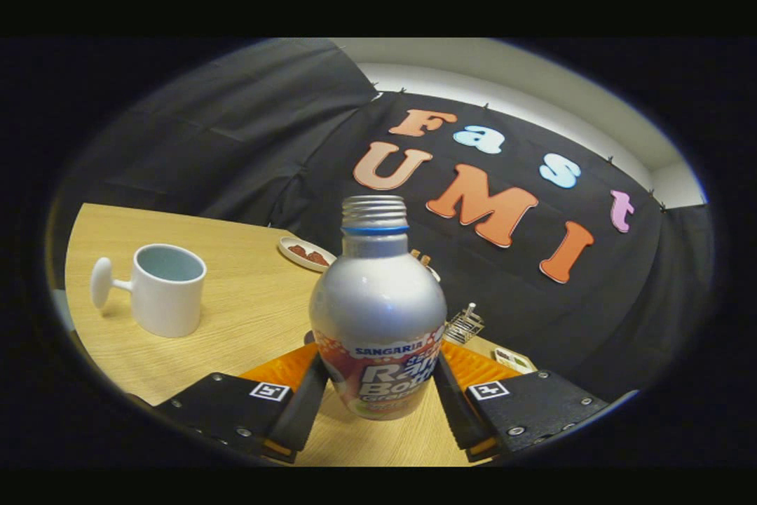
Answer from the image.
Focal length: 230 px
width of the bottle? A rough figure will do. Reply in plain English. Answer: Maybe 0.06m.
